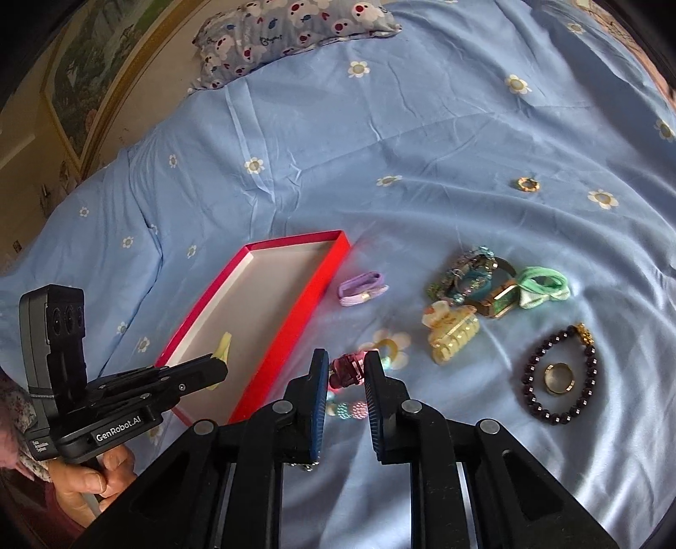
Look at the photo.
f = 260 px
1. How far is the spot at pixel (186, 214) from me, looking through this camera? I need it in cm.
Estimated at 66.5 cm.
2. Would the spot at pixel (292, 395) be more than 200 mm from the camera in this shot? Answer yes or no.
no
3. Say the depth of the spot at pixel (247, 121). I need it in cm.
Around 50.2 cm.
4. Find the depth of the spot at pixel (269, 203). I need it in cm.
I'd estimate 55.6 cm.
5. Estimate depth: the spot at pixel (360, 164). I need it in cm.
Somewhere near 46.2 cm.
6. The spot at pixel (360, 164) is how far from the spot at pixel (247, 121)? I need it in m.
About 0.314 m.
